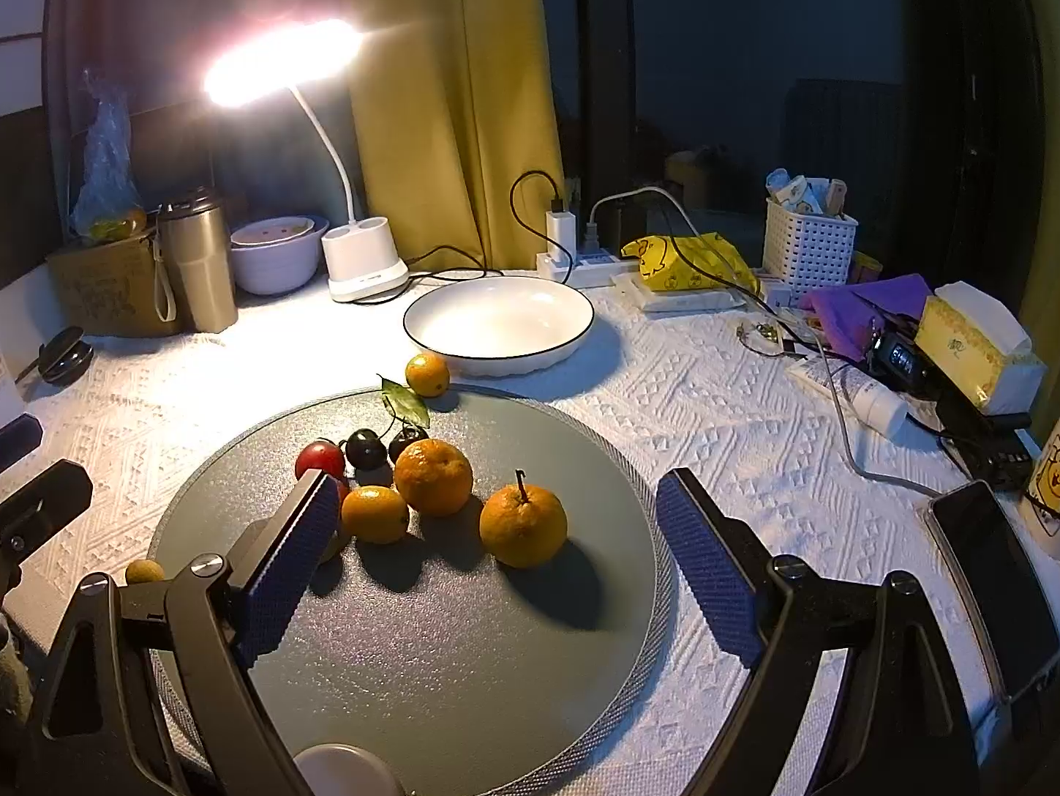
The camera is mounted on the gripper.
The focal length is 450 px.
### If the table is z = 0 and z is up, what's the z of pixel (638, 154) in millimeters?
148 mm

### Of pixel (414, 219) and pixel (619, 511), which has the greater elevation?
Pixel (414, 219)

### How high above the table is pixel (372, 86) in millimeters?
255 mm

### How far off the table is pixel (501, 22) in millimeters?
318 mm

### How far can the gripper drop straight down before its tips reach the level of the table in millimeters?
109 mm

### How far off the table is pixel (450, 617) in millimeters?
0 mm

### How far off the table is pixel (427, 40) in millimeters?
299 mm

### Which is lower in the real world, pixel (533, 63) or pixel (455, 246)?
Pixel (455, 246)

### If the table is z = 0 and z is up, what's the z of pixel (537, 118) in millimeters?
198 mm

